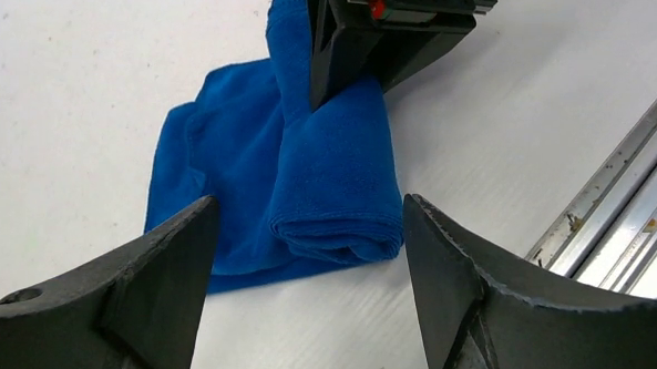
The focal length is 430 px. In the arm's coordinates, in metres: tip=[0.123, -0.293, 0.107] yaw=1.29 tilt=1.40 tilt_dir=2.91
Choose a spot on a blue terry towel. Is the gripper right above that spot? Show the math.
Blue terry towel: pixel (303, 184)
Spot straight below the gripper: (363, 262)
Error right in the picture ≈ -0.020 m
Error up in the picture ≈ 0.031 m
Picture right, in the arm's axes = (cos(yaw), sin(yaw)) = (cos(1.29), sin(1.29)) = (0.277, 0.961)
Picture up, in the arm's axes = (-sin(yaw), cos(yaw)) = (-0.961, 0.277)
Move = error right · picture right + error up · picture up = -0.020 · (0.277, 0.961) + 0.031 · (-0.961, 0.277) = (-0.035, -0.011) m
Target = tip + move = (0.123, -0.293) + (-0.035, -0.011) = (0.088, -0.304) m
Distance to move = √((-0.035)² + (-0.011)²) = 0.037 m
Lined up (within 0.02 m)? 0.037 ≥ 0.02, so no
